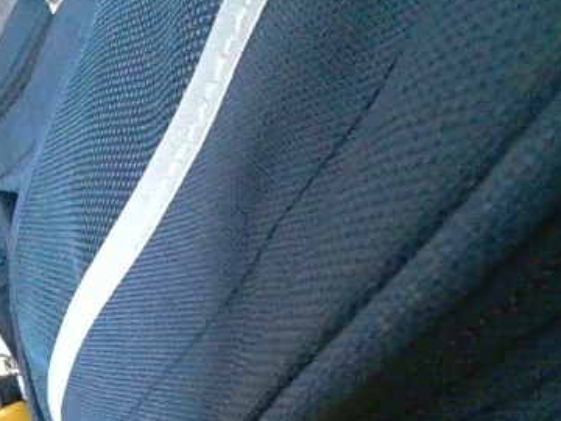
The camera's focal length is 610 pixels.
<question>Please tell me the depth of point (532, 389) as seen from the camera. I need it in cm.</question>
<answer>6.3 centimetres</answer>
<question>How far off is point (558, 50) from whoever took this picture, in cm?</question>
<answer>5.1 centimetres</answer>
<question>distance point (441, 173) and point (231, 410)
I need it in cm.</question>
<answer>3.6 centimetres</answer>
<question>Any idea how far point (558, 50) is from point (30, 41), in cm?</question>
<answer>20.6 centimetres</answer>
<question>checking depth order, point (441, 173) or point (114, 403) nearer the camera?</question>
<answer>point (441, 173)</answer>
